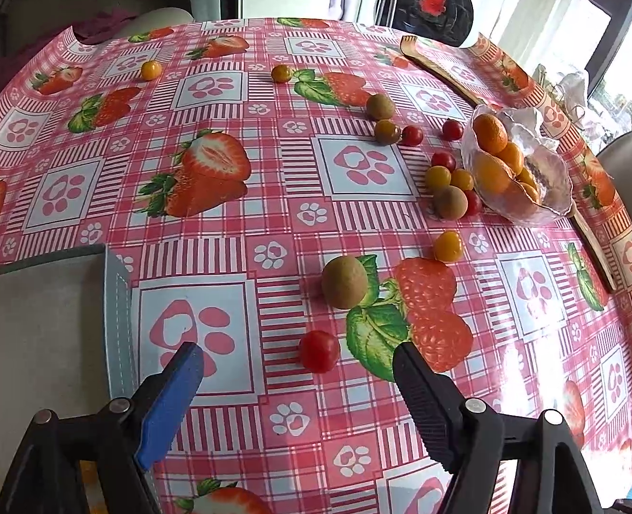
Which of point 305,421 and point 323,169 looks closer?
point 305,421

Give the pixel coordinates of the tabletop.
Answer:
(276,180)

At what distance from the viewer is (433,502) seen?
0.115 m

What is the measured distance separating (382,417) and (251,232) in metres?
0.132

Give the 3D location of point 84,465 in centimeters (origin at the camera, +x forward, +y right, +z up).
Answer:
(9.3, -12.7, -11.6)

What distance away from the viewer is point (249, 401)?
5.26 inches

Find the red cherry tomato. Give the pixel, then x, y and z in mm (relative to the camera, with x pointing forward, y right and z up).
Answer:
[319, 350], at (137, 2, -45)

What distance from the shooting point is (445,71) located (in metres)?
0.345

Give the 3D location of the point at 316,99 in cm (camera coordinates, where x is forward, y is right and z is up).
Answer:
(25.9, 0.2, 15.4)

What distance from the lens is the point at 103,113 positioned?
22.2cm

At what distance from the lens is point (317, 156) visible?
0.218 m

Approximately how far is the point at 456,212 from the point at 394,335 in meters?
0.101

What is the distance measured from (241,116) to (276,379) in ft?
0.692

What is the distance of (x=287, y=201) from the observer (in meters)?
0.194

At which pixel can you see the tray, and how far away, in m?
[119, 323], 0.120 m

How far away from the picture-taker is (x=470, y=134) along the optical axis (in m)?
0.206

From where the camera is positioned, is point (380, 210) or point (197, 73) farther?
point (197, 73)

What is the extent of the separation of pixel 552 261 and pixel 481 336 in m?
0.132

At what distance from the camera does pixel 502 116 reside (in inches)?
9.03

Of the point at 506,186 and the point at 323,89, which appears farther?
the point at 323,89
